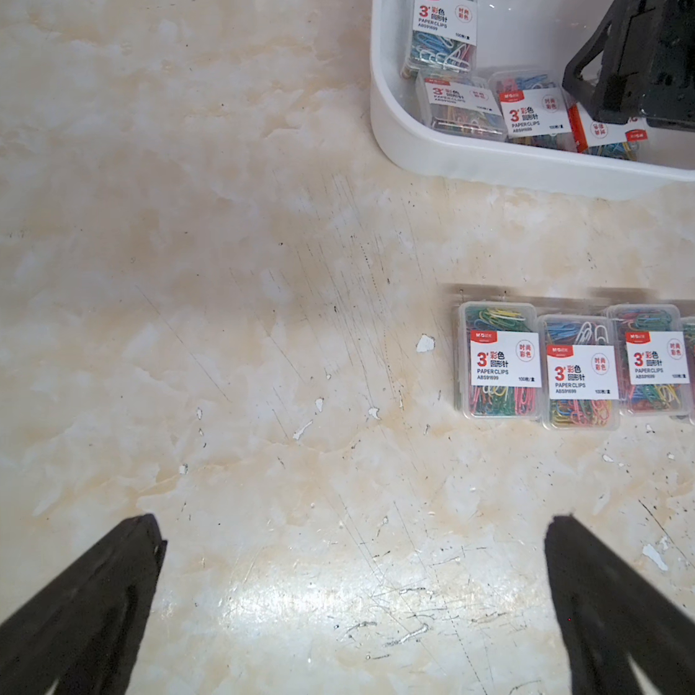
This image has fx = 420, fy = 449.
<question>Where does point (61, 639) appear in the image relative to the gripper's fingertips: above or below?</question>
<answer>below</answer>
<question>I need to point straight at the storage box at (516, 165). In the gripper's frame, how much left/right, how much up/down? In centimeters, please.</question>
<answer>right 11.0 cm, then up 4.6 cm</answer>
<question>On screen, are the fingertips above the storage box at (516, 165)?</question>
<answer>no</answer>
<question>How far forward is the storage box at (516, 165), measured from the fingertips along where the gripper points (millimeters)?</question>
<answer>210 mm</answer>
